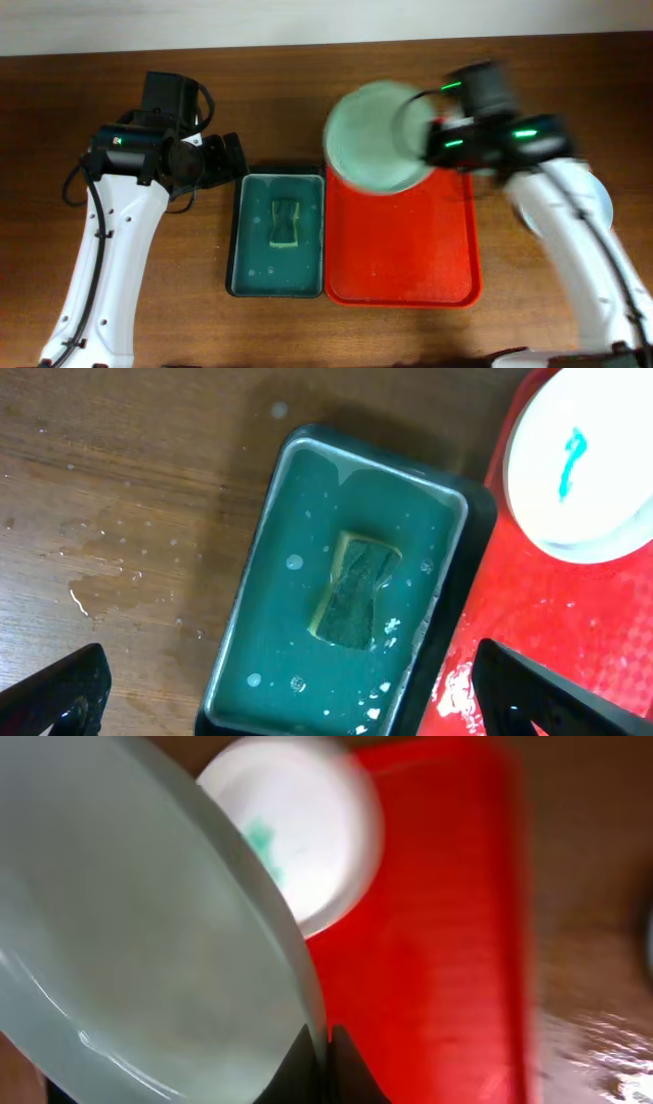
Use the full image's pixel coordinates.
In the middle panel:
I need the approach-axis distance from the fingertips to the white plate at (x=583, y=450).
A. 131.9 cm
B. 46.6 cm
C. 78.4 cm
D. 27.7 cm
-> D
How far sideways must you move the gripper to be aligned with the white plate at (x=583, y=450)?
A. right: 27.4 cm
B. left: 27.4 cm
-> A
